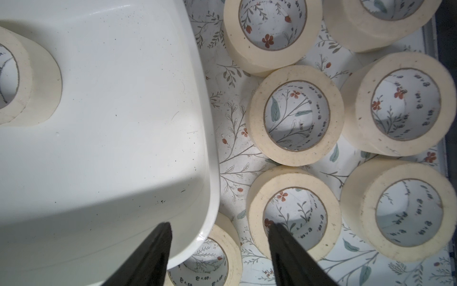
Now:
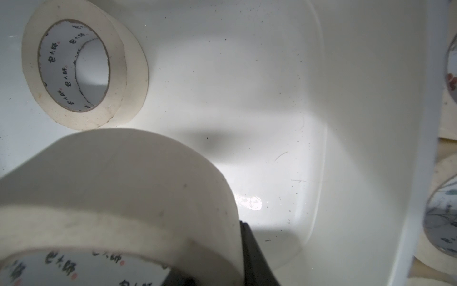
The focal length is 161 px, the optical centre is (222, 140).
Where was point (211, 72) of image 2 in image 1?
[109, 64]
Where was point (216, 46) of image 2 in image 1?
[109, 45]
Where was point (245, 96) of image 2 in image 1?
[138, 76]
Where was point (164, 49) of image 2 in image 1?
[71, 55]
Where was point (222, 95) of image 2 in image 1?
[120, 79]
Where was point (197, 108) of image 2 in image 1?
[104, 93]
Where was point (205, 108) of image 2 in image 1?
[110, 92]
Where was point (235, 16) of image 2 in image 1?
[119, 23]
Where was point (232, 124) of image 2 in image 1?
[133, 100]
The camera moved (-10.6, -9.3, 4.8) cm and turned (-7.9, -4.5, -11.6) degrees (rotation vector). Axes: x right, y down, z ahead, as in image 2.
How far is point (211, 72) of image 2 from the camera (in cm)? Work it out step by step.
Match in image 1: (109, 64)
Lens distortion: small, but non-square pixels can throw off triangulation
Depth by eye ≈ 17.6 cm
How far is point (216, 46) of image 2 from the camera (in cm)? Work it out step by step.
Match in image 1: (109, 45)
Lens distortion: small, but non-square pixels can throw off triangulation
Depth by eye ≈ 17.1 cm
